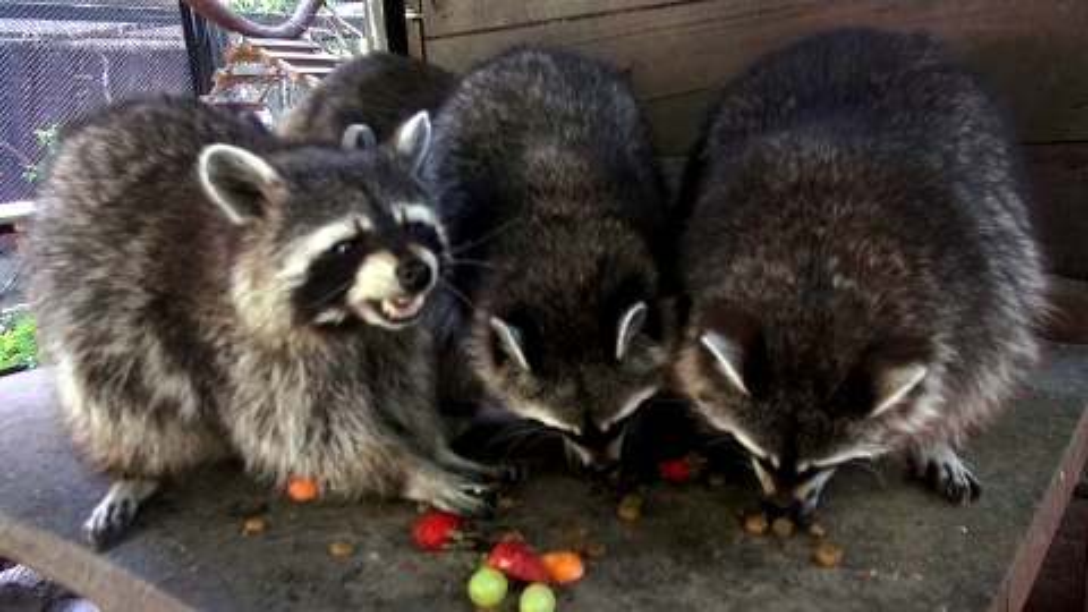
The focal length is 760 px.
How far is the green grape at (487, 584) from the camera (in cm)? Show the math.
Opposite edges: (486, 565), (486, 608)
Real span ≈ 2.6 cm
Span in the image = 608 − 565 = 43 px
Depth = focal length × real span ÷ span in the image = 760 × 2.6 ÷ 43 = 46.0 cm
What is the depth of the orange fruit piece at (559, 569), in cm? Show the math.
Opposite edges: (542, 565), (585, 565)
Real span ≈ 2.7 cm
Span in the image = 585 − 542 = 43 px
Depth = focal length × real span ÷ span in the image = 760 × 2.7 ÷ 43 = 47.7 cm
